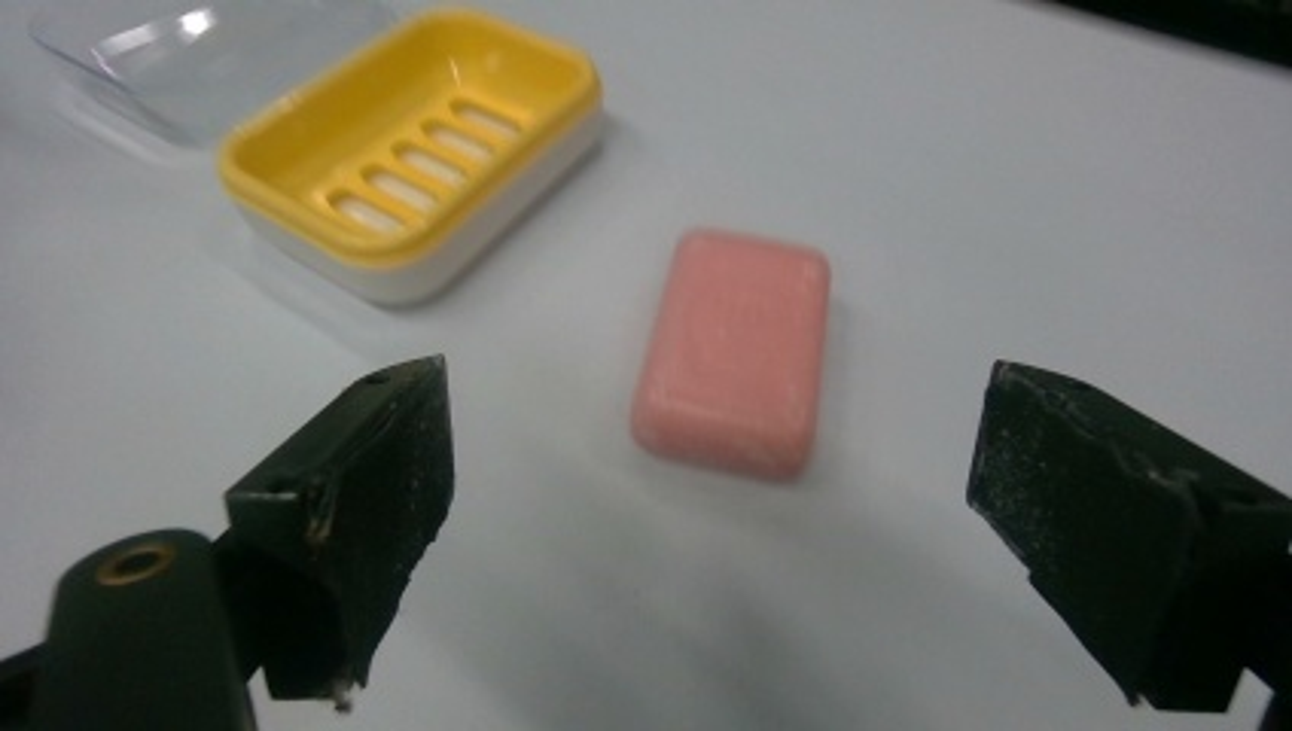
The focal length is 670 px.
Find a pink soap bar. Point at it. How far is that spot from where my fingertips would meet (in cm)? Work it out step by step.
Where the fingertips would meet: at (697, 403), depth: about 11.2 cm
Pink soap bar: at (735, 351), depth: about 19.5 cm
Ahead = object depth - fingertip depth = 19.5 - 11.2 = 8.3 cm
Right of the fingertips: about 1.8 cm
Down from the fingertips: about -1.0 cm
Distance = sqrt(ahead^2 + right^2 + down^2) = sqrt(8.3^2 + 1.8^2 + (-1.0)^2) = 8.6 cm
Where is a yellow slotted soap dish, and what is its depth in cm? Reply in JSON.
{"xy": [412, 144], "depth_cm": 27.0}
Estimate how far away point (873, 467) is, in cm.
20.8
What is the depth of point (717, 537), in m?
0.20
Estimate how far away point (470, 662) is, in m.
0.17
